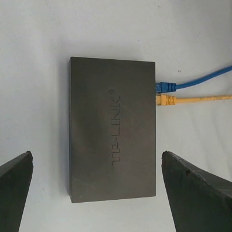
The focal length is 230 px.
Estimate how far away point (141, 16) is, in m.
0.289
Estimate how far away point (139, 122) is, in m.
0.264
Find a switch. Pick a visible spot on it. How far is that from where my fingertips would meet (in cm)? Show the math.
Where the fingertips would meet: pixel (96, 157), depth ≈ 14.9 cm
Switch: pixel (103, 105), depth ≈ 25.4 cm
Forward = object depth - fingertip depth = 25.4 - 14.9 = 10.5 cm
Right of the fingertips ≈ 0.6 cm
Down from the fingertips ≈ -4.5 cm
Total distance = sqrt(forward^2 + right^2 + down^2) = sqrt(10.5^2 + 0.6^2 + (-4.5)^2) = 11.4 cm
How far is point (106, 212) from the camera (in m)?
0.282
